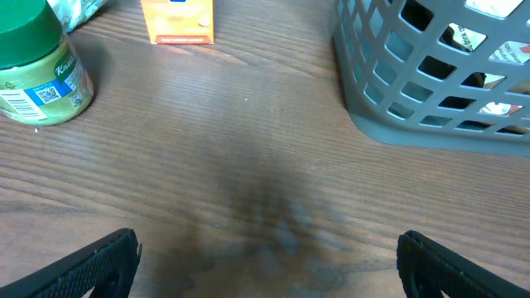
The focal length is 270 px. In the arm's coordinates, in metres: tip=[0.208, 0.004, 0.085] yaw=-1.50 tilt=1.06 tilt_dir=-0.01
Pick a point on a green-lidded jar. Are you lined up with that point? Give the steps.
Green-lidded jar: pixel (46, 91)
Spot straight below the gripper: (244, 284)
Error right in the image ~ -0.152 m
Error up in the image ~ 0.116 m
Image right, in the arm's axes = (cos(yaw), sin(yaw)) = (cos(-1.50), sin(-1.50)) = (0.071, -0.997)
Image up, in the arm's axes = (-sin(yaw), cos(yaw)) = (0.997, 0.071)
Move = error right * image right + error up * image up = -0.152 * (0.071, -0.997) + 0.116 * (0.997, 0.071) = (0.105, 0.160) m
Goal = tip + move = (0.208, 0.004) + (0.105, 0.160) = (0.313, 0.164) m
Distance to move = sqrt(0.105**2 + 0.160**2) = 0.191 m
Lined up (within 0.02 m)? 0.191 >= 0.02, so no
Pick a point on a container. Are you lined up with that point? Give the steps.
Container: pixel (422, 100)
Spot straight below the gripper: (244, 284)
Error right in the image ~ 0.133 m
Error up in the image ~ 0.130 m
Image right, in the arm's axes = (cos(yaw), sin(yaw)) = (cos(-1.50), sin(-1.50)) = (0.071, -0.997)
Image up, in the arm's axes = (-sin(yaw), cos(yaw)) = (0.997, 0.071)
Move = error right * image right + error up * image up = 0.133 * (0.071, -0.997) + 0.130 * (0.997, 0.071) = (0.139, -0.123) m
Goal = tip + move = (0.208, 0.004) + (0.139, -0.123) = (0.347, -0.119) m
Distance to move = sqrt(0.139**2 + (-0.123)**2) = 0.186 m
Lined up (within 0.02 m)? 0.186 >= 0.02, so no
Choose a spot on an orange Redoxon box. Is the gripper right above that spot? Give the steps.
Orange Redoxon box: pixel (179, 19)
Spot straight below the gripper: (244, 284)
Error right in the image ~ -0.082 m
Error up in the image ~ 0.234 m
Image right, in the arm's axes = (cos(yaw), sin(yaw)) = (cos(-1.50), sin(-1.50)) = (0.071, -0.997)
Image up, in the arm's axes = (-sin(yaw), cos(yaw)) = (0.997, 0.071)
Move = error right * image right + error up * image up = -0.082 * (0.071, -0.997) + 0.234 * (0.997, 0.071) = (0.227, 0.098) m
Goal = tip + move = (0.208, 0.004) + (0.227, 0.098) = (0.435, 0.102) m
Distance to move = sqrt(0.227**2 + 0.098**2) = 0.247 m
Lined up (within 0.02 m)? 0.247 >= 0.02, so no
